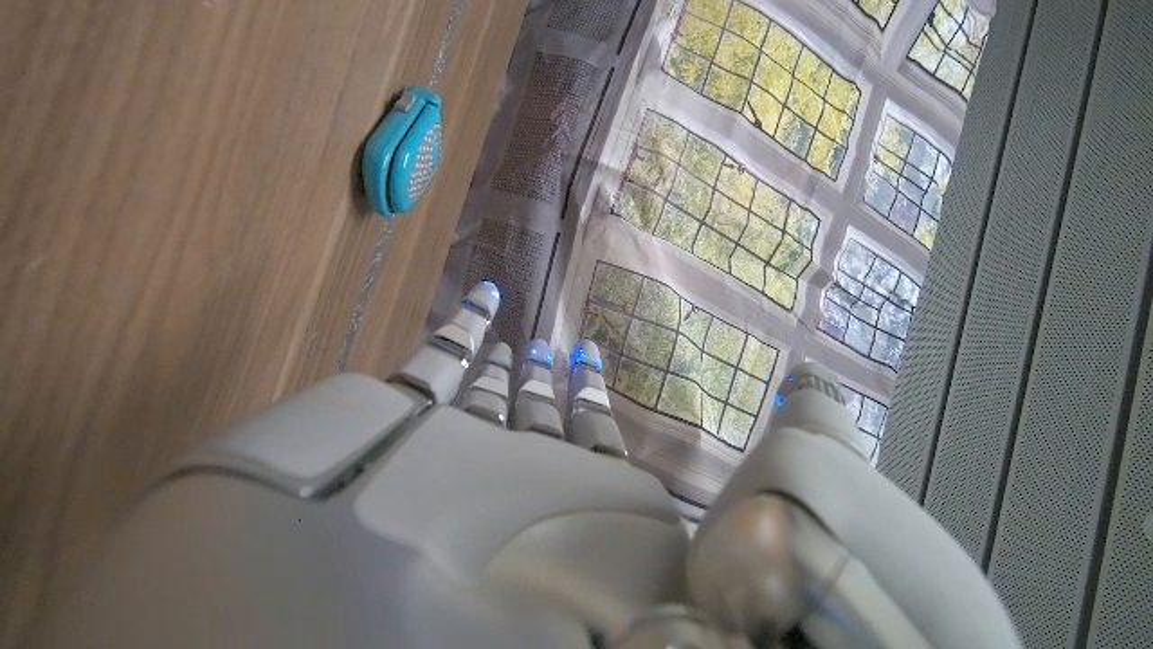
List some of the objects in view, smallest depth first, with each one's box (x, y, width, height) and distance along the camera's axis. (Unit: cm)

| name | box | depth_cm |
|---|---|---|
| teal plastic device | [362, 87, 79, 131] | 25.7 |
| grey perforated panel | [407, 124, 34, 76] | 28.6 |
| grey perforated panel | [465, 220, 86, 130] | 58.1 |
| grey perforated panel | [492, 54, 106, 148] | 58.8 |
| printed fabric curtain | [429, 0, 562, 519] | 61.6 |
| grey perforated panel | [924, 0, 175, 562] | 122.4 |
| grey perforated panel | [877, 2, 155, 499] | 132.9 |

